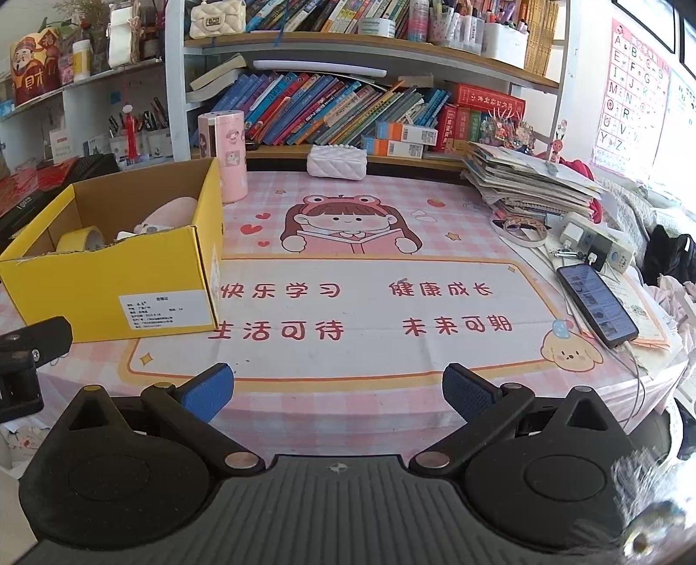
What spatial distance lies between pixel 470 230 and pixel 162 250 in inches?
18.96

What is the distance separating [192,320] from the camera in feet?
0.97

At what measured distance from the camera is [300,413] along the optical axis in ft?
0.82

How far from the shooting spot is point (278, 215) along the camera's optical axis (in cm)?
52.2

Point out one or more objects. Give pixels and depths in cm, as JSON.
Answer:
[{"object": "tape roll", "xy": [82, 240], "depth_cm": 29.4}, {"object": "white quilted pouch", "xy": [336, 162], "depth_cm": 63.8}, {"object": "mat", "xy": [369, 304], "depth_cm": 36.2}, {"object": "box", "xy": [113, 278], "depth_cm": 24.2}, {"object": "charger block", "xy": [596, 245], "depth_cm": 44.8}, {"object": "phone", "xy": [596, 304], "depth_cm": 35.6}]

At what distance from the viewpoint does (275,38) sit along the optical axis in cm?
53.3

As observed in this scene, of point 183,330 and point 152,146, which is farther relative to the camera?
point 152,146

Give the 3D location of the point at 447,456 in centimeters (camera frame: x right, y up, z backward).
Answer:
(2.3, -3.4, -5.7)

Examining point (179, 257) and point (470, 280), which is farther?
point (470, 280)

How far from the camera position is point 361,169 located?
646mm

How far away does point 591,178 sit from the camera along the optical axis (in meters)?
0.66

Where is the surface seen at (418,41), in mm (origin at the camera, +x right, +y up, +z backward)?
(188, 567, -564)

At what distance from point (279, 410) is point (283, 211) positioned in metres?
0.37

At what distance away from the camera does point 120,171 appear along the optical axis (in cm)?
72.3

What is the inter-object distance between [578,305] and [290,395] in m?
0.41

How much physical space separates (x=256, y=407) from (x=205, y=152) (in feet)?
1.45

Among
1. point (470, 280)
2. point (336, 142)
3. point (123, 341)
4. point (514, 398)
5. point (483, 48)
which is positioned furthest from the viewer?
point (336, 142)

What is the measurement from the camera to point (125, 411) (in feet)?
0.25
